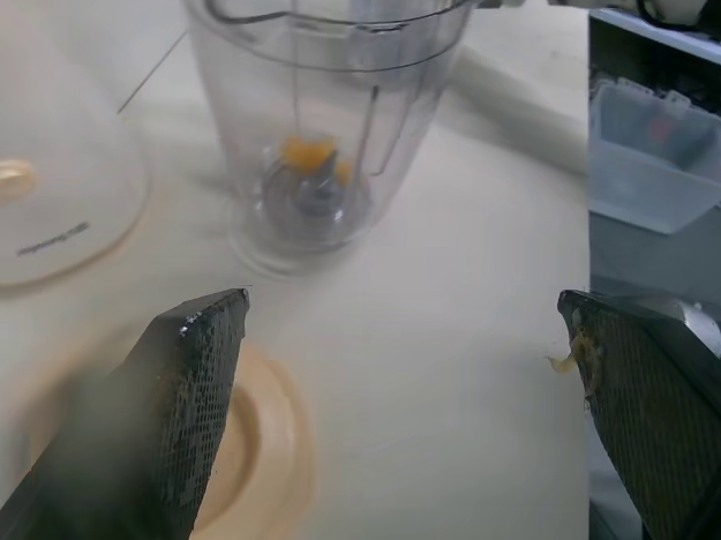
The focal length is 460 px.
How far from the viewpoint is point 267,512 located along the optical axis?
0.684ft

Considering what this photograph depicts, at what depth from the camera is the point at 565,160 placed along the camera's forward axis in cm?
38.8

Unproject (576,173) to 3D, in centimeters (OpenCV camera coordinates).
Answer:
(18.4, -8.3, 38.3)

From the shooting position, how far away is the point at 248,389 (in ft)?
0.76

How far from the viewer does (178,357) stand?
6.4 cm

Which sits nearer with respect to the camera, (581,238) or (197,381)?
(197,381)

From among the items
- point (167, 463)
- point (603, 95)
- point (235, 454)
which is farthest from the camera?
point (603, 95)

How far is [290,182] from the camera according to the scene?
0.820 feet

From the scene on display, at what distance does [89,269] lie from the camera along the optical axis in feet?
0.92

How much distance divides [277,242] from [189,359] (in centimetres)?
24.4

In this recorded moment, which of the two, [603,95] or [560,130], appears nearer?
[560,130]

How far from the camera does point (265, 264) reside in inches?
11.72

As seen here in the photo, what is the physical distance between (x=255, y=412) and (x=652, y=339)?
7.67 inches

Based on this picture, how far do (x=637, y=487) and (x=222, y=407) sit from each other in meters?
0.07

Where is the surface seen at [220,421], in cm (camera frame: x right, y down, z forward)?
(-2.6, 2.8, 8.3)

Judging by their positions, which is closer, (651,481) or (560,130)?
(651,481)

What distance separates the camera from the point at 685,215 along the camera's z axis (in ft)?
3.46

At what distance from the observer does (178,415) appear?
0.06 metres

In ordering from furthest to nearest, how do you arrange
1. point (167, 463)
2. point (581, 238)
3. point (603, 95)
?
point (603, 95) → point (581, 238) → point (167, 463)

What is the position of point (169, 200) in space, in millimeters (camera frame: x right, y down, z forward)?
(-133, -49, 314)

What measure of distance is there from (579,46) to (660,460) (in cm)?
54.8

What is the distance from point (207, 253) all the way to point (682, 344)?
0.28 m

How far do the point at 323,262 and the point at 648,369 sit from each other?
0.24 meters
